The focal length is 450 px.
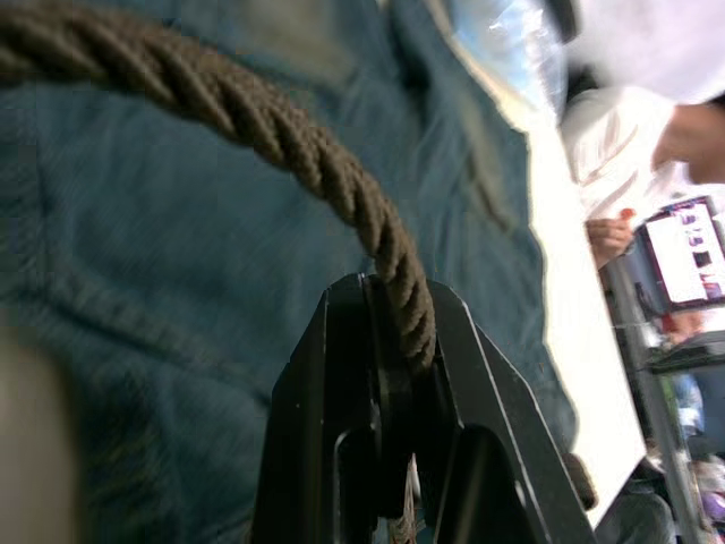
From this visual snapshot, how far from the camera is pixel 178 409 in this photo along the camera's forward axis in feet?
0.53

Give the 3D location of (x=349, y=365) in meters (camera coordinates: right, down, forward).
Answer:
(-0.001, 0.013, 0.063)

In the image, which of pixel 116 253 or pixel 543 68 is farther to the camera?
pixel 543 68

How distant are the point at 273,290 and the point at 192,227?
4.6 centimetres

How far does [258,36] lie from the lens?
264 millimetres

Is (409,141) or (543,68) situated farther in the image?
(543,68)

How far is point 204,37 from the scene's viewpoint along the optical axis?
232mm

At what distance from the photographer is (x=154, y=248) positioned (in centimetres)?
17.2

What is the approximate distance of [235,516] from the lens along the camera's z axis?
0.536 ft

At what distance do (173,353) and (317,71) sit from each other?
0.697 feet

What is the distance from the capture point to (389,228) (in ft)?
0.20

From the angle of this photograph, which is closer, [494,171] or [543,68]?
[494,171]

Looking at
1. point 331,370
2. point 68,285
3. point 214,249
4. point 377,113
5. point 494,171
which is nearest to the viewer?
point 331,370

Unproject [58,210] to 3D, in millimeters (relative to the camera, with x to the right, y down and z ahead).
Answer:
(-102, -21, 152)

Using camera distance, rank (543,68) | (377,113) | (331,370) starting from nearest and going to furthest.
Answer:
1. (331,370)
2. (377,113)
3. (543,68)

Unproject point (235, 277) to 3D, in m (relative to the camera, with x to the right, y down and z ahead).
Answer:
(-0.054, 0.003, 0.195)

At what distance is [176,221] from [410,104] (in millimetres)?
252

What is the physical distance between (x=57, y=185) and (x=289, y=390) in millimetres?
139

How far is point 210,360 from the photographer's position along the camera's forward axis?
174mm

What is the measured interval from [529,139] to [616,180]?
409 millimetres

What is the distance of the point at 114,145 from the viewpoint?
173 mm

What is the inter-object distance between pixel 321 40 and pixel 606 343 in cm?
59.9

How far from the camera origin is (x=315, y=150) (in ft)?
0.20
